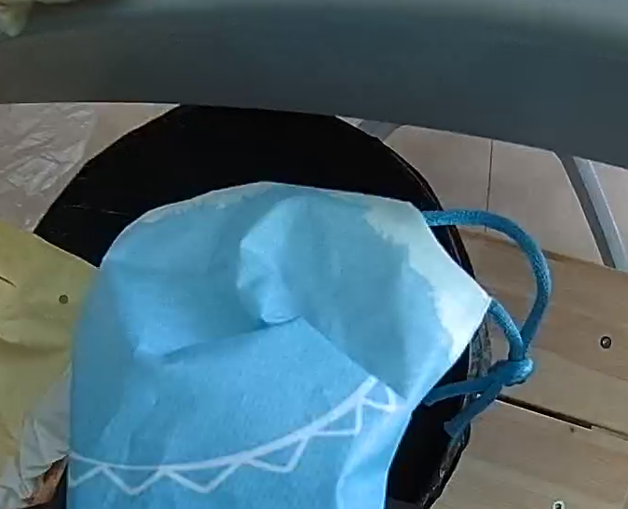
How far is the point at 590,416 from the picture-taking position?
384 millimetres

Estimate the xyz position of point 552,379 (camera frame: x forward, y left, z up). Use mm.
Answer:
(404, -185, -88)

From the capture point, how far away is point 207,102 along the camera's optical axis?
14.1cm

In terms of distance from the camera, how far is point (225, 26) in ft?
0.35

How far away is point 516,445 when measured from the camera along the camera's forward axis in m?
0.39

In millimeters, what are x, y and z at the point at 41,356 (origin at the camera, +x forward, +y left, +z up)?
(168, 87, -32)

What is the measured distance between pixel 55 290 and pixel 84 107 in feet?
1.38

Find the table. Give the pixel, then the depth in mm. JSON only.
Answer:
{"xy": [337, 40], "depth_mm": 101}

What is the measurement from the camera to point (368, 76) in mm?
110

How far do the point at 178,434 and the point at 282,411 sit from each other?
1.7cm

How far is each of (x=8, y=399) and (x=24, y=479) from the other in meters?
0.03

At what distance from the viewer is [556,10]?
7.8 centimetres

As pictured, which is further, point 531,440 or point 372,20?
point 531,440

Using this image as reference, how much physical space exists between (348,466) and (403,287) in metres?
0.03

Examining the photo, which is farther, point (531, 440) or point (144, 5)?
point (531, 440)

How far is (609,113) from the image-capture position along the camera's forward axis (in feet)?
0.30

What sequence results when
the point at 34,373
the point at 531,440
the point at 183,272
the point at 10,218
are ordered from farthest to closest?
the point at 10,218 > the point at 531,440 > the point at 34,373 > the point at 183,272

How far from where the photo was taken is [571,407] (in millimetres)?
391
